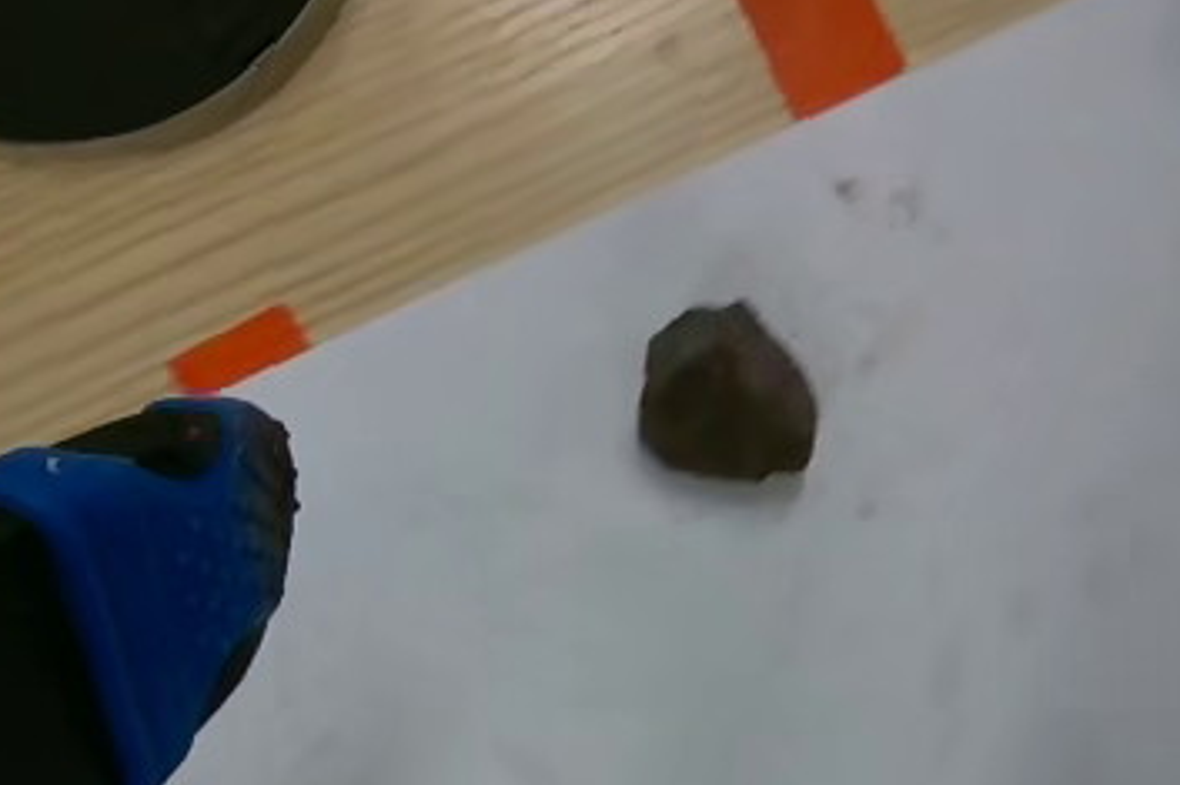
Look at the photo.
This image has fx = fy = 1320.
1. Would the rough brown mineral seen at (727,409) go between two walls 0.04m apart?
Yes.
